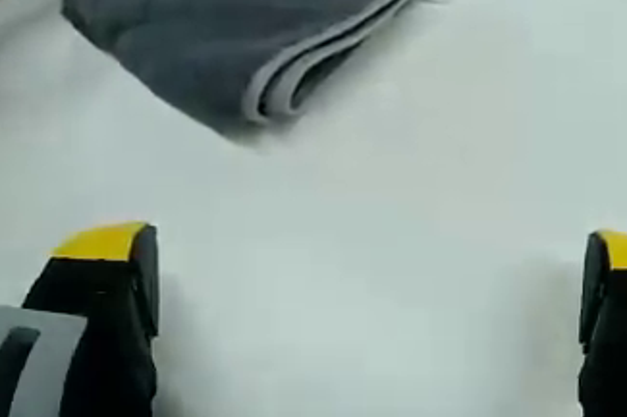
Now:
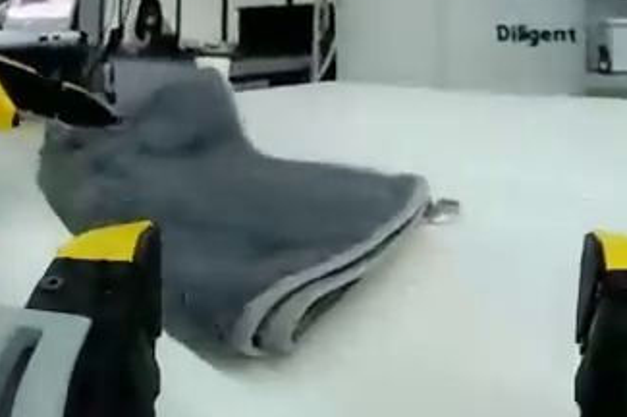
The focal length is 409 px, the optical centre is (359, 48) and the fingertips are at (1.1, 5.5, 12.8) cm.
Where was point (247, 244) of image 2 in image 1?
[251, 23]
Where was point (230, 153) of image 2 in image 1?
out of view
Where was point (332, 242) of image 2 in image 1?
[328, 15]
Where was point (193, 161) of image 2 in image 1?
out of view
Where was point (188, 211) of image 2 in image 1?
[197, 3]
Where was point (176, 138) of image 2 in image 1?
out of view
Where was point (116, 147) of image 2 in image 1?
out of view
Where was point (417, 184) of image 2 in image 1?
out of view
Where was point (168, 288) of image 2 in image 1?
[185, 73]
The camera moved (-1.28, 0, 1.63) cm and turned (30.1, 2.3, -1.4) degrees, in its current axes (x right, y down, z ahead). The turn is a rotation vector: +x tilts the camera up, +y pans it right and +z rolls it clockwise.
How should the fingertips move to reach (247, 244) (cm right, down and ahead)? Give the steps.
Same point in image 1: (251, 23)
Lens distortion: too large to triangulate
Depth: about 17.8 cm
Right of the camera: about -5.5 cm
Down from the camera: about 9.6 cm
Offset = (right, down, depth) - fingertips = (-5.5, 9.6, 17.8) - (1.1, 5.5, 12.8) = (-6.6, 4.1, 5.0) cm
Between the fingers? no
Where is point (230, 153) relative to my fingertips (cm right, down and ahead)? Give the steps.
Same point in image 1: out of view, so can't triangulate
Depth: about 32.1 cm
Right of the camera: about -10.8 cm
Down from the camera: about 8.8 cm
Offset = (right, down, depth) - fingertips = (-10.8, 8.8, 32.1) - (1.1, 5.5, 12.8) = (-11.9, 3.3, 19.3) cm
Between the fingers? no
